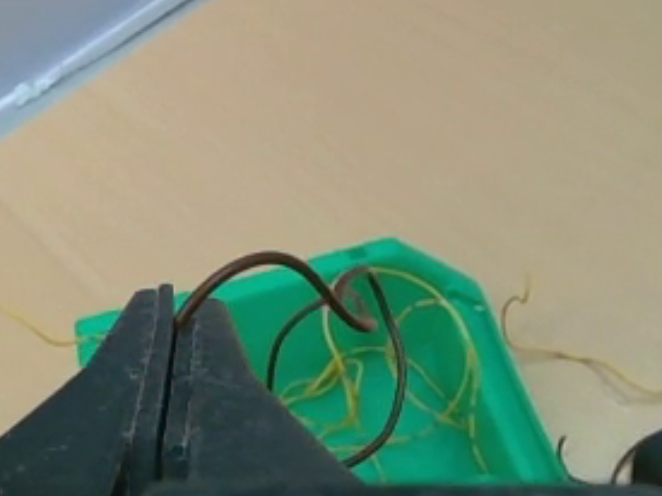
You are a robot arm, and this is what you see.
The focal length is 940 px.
What is the depth value of the point at (506, 63)?
1) 58 cm 2) 111 cm

1

From where this photo was taken, how far away is the point at (562, 49)?
1) 58 cm 2) 9 cm 3) 17 cm 4) 31 cm

1

whats closer to the camera the point at (465, 234) or the point at (116, 68)
1) the point at (116, 68) 2) the point at (465, 234)

2

Need the farther of the point at (85, 92) and the point at (241, 319) from the camera.
1) the point at (85, 92) 2) the point at (241, 319)

1

Estimate the distance from the camera to the point at (157, 335).
1) 6 cm 2) 12 cm

2

